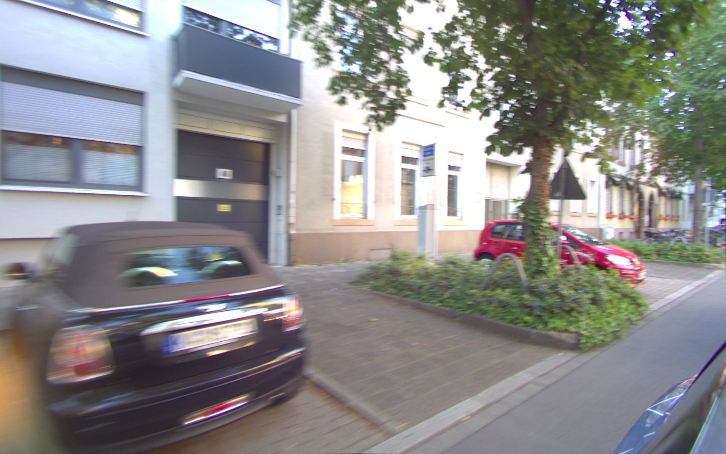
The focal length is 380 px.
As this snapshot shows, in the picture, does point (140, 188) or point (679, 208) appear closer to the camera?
point (140, 188)

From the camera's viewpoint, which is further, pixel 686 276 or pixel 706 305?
pixel 686 276

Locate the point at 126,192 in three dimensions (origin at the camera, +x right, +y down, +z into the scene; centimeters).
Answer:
(-436, -54, 706)

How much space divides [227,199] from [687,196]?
47.6 metres

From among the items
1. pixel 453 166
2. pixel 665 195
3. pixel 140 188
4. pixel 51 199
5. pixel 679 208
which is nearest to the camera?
pixel 51 199

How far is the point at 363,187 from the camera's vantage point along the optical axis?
446 inches

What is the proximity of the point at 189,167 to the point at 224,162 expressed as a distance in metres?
0.83

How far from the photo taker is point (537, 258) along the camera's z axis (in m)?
5.63

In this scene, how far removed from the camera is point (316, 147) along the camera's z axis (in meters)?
9.97

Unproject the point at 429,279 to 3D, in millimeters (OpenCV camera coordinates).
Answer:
(1253, 959, 6586)

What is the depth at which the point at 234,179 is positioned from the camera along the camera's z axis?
9220 mm

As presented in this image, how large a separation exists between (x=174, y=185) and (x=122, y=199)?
4.52 ft

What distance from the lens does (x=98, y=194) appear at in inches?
271

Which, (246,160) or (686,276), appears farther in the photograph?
(686,276)

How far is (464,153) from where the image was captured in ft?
46.8

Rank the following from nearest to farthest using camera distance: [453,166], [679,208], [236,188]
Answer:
[236,188], [453,166], [679,208]

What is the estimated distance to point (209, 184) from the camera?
8.82 meters

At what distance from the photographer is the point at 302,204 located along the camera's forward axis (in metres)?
9.76

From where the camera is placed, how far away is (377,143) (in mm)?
11352

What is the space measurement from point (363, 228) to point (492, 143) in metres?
4.98

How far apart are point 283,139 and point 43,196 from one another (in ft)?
16.2

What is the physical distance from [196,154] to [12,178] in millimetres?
3250

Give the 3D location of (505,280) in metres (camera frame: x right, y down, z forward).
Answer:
(2.29, 0.87, 5.85)
